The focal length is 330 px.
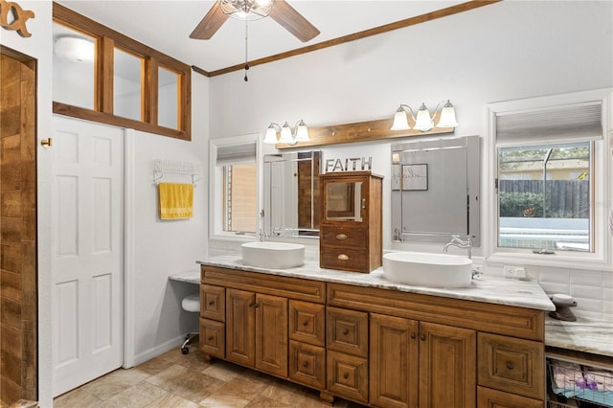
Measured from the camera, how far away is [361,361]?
215 cm

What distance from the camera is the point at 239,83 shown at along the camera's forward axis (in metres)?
3.44

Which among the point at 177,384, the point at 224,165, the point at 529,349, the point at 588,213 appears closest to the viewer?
the point at 529,349

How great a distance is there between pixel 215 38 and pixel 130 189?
148cm

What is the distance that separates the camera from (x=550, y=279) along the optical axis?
2166 mm

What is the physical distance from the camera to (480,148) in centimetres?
236

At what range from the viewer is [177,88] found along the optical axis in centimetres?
342

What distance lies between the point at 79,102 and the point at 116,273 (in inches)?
55.0

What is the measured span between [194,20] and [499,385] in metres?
3.16

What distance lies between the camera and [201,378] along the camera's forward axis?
2650mm

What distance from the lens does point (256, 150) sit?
131 inches

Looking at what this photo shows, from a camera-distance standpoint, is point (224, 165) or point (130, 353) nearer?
point (130, 353)

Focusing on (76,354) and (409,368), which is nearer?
(409,368)

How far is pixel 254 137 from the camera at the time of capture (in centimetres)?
334

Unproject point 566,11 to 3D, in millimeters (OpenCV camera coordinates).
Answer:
(1664, -1229, 2139)

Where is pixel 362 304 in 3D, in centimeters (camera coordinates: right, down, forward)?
(36, 65, 216)

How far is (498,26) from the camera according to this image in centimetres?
232

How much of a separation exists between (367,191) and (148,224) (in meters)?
1.97

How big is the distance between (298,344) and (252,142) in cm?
195

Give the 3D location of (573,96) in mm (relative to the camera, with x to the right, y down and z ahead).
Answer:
(1688, -682, 2115)

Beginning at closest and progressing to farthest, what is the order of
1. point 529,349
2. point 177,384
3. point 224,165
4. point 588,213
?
point 529,349, point 588,213, point 177,384, point 224,165

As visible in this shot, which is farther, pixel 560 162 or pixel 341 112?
pixel 341 112

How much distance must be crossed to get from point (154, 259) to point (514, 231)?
2.96 metres
